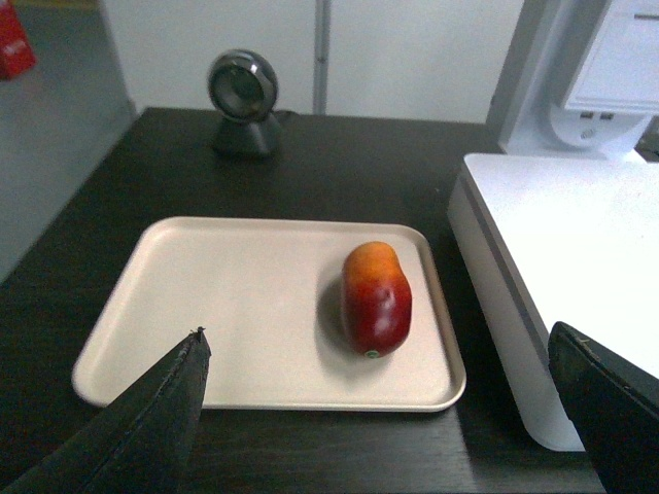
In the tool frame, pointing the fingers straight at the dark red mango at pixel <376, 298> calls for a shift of 20 millimetres to the right and 121 millimetres down.
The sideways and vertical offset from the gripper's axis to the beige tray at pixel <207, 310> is 127 millimetres to the left and 161 millimetres down.
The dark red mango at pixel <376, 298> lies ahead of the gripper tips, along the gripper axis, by 183 millimetres.
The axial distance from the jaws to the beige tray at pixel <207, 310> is 220 millimetres.
